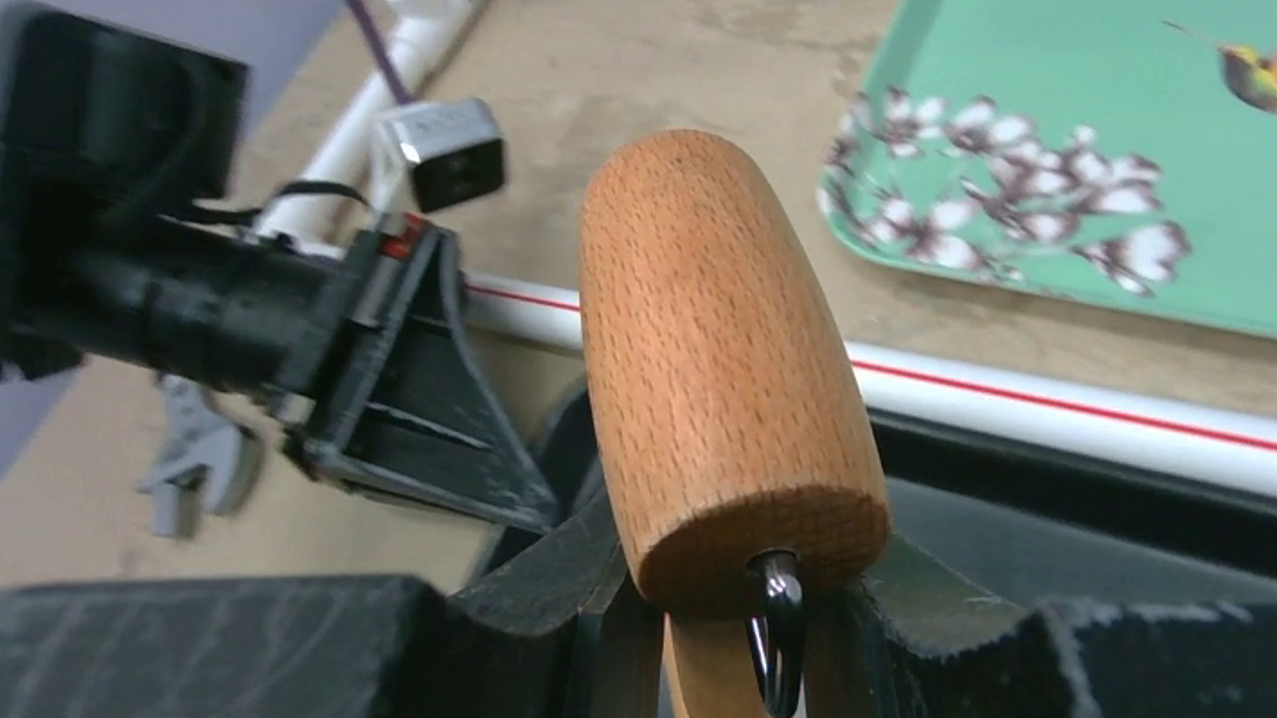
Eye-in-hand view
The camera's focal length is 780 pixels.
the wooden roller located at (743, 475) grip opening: 3 cm
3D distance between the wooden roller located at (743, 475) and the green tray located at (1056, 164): 26 cm
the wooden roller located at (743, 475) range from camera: 8 cm
